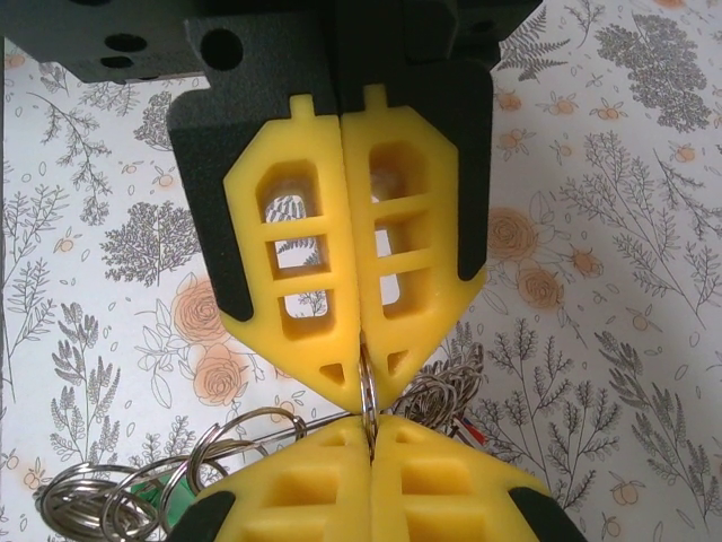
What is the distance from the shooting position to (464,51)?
0.109m

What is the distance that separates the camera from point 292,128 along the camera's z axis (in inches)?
2.80

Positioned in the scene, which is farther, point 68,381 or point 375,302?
point 68,381

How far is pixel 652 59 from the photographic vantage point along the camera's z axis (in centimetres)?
36.7

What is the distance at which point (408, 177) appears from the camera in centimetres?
8.8

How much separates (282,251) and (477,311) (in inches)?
4.98

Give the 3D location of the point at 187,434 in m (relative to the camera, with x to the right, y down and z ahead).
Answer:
(-0.094, 0.087, 0.233)

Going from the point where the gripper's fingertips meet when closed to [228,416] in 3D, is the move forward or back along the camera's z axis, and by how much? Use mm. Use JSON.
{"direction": "forward", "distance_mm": 144}

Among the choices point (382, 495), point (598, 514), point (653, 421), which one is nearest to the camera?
point (382, 495)

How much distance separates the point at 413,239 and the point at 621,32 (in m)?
0.410

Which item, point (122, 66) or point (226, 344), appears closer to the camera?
point (122, 66)

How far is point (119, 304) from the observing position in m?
0.258

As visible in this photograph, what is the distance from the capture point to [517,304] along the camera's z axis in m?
0.273

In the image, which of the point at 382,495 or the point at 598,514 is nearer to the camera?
the point at 382,495

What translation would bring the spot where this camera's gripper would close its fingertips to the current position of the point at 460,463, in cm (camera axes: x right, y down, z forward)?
(1.4, -0.5, -2.3)

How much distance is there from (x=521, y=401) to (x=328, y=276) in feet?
0.678

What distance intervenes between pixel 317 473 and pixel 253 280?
3.4 cm

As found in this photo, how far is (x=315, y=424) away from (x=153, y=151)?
21.3 cm

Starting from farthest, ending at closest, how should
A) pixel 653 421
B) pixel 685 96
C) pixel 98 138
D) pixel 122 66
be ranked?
pixel 685 96
pixel 98 138
pixel 653 421
pixel 122 66

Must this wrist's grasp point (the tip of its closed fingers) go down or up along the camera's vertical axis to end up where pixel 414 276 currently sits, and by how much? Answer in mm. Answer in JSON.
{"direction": "up", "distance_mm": 34}

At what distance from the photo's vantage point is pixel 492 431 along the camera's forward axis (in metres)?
0.242

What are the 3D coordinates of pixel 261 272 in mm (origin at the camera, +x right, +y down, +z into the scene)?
(-19, 0, 79)

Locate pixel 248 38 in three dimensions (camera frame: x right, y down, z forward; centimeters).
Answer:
(-1.8, -3.5, 6.7)

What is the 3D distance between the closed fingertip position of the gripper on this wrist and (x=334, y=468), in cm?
2.4

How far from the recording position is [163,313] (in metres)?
0.258

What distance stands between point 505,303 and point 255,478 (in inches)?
9.08

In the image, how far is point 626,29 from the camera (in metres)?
0.380
